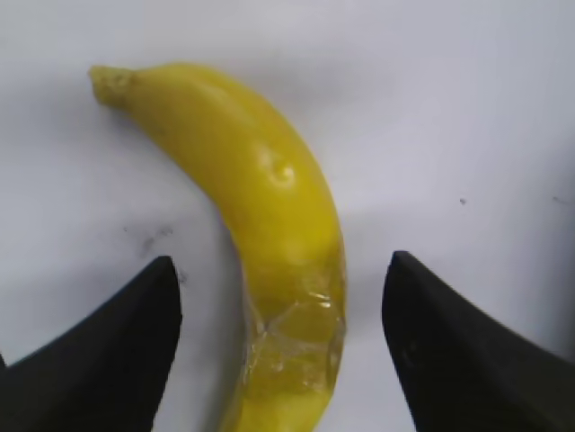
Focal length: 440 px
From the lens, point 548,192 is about 13 centimetres away.
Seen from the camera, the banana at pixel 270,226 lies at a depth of 11 centimetres.
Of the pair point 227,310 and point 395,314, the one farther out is point 227,310.
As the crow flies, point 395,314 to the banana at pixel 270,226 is 4 centimetres.
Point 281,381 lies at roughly 12 centimetres from the camera.
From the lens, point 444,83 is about 12 centimetres away.
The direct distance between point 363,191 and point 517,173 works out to 4 centimetres.
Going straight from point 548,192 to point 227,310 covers 11 centimetres.
